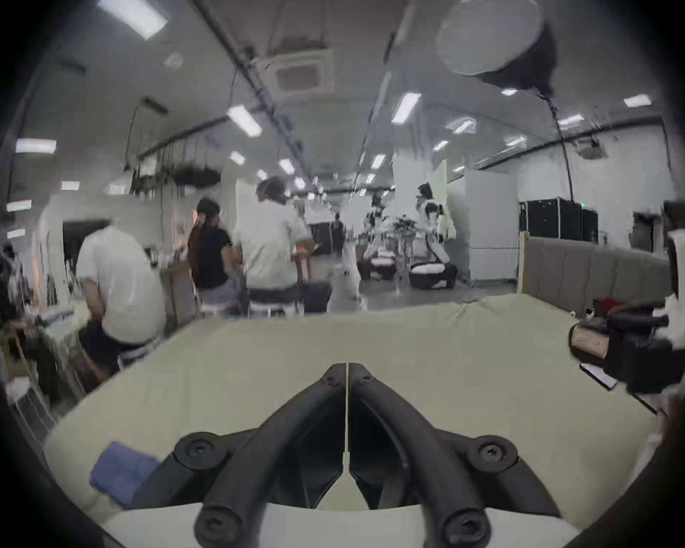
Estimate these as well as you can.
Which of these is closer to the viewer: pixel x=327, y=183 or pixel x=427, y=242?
pixel x=427, y=242
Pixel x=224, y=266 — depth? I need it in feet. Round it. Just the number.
4
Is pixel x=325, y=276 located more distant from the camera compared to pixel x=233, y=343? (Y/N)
Y
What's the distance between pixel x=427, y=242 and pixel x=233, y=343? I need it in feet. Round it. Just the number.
9
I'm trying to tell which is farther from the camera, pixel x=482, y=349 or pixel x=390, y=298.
pixel x=390, y=298
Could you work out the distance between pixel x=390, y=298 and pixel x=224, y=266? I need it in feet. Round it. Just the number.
7
